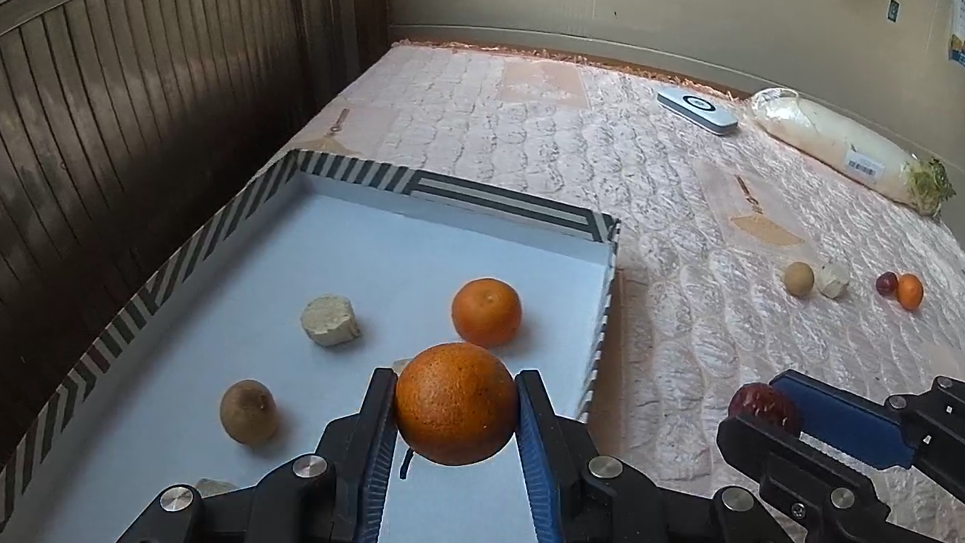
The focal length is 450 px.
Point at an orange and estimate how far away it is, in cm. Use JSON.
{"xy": [453, 394], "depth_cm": 10.0}
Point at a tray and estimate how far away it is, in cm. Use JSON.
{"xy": [388, 237], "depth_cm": 27.9}
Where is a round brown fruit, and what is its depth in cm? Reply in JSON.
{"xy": [247, 411], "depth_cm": 16.6}
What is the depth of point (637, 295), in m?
0.25
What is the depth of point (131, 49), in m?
0.28
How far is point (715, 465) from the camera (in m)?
0.17
